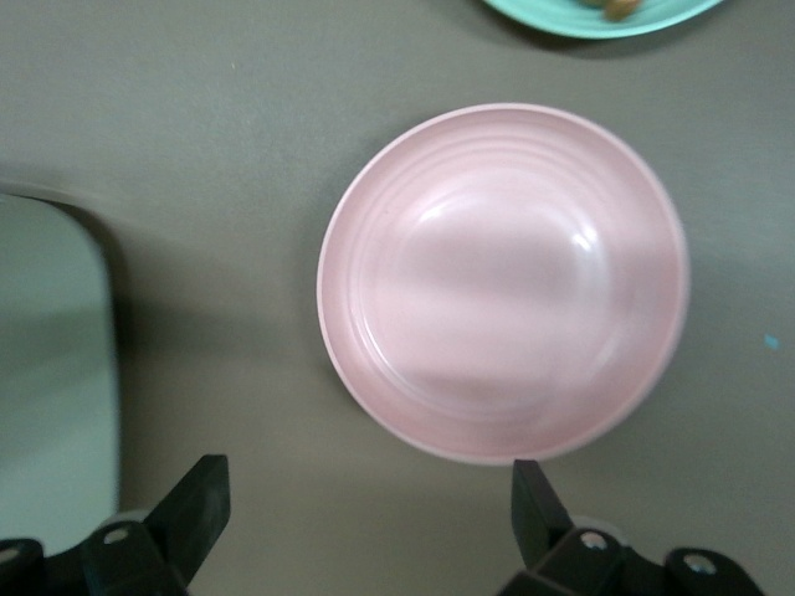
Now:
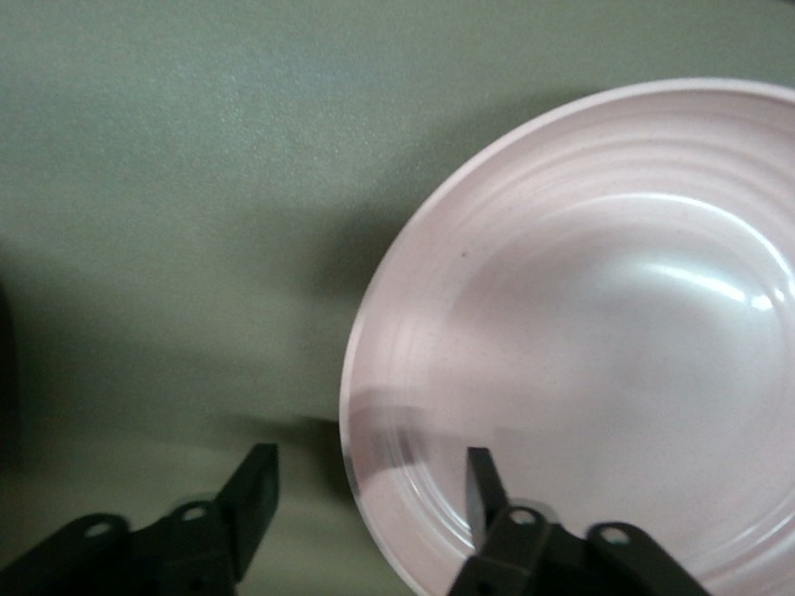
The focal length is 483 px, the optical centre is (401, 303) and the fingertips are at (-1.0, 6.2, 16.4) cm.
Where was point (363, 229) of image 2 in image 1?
[327, 201]
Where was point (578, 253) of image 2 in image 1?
[454, 207]
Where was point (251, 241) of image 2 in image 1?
[264, 214]
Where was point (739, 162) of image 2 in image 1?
[537, 146]
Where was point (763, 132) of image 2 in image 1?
[544, 128]
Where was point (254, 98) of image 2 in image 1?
[260, 132]
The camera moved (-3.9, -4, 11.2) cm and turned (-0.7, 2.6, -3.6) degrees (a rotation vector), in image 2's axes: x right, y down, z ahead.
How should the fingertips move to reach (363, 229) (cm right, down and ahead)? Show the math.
Match in image 1: (327, 201)
Lens distortion: small
Without the rotation = (327, 201) rotated by (0.7, -2.6, 3.6) degrees = (311, 189)
Parallax in x = 311 - 363 = -52 px
Pixels from centre = 311 - 401 = -90 px
Depth = (focal length * move right - pixels from centre * move ahead) / parallax = (483 * (-3.9) - (-90) * 11.2) / (-52) = (-1883.7 - (-1008)) / (-52) = -875.7 / (-52) = 16.8 cm
Right of the camera = (x - centre x) * depth / focal length = (363 - 401) * 16.8 / 483 = -1.3 cm
Down from the camera = (y - centre y) * depth / focal length = (229 - 303) * 16.8 / 483 = -2.6 cm
Offset = (right, down, depth) - fingertips = (-1.3, -2.6, 16.8) - (-1.0, 6.2, 16.4) = (-0.3, -8.8, 0.4) cm
Would the fingertips close on that exact spot? no
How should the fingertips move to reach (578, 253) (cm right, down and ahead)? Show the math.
Match in image 1: (454, 207)
Lens distortion: small
Without the rotation = (454, 207) rotated by (0.7, -2.6, 3.6) degrees = (438, 204)
Parallax in x = 438 - 578 = -140 px
Pixels from centre = 438 - 401 = 37 px
Depth = (focal length * move right - pixels from centre * move ahead) / parallax = (483 * (-3.9) - 37 * 11.2) / (-140) = (-1883.7 - 414.4) / (-140) = -2298.1 / (-140) = 16.4 cm
Right of the camera = (x - centre x) * depth / focal length = (578 - 401) * 16.4 / 483 = 6.0 cm
Down from the camera = (y - centre y) * depth / focal length = (253 - 303) * 16.4 / 483 = -1.7 cm
Offset = (right, down, depth) - fingertips = (6.0, -1.7, 16.4) - (-1.0, 6.2, 16.4) = (7.0, -7.9, 0.0) cm
Would the fingertips close on that exact spot? no
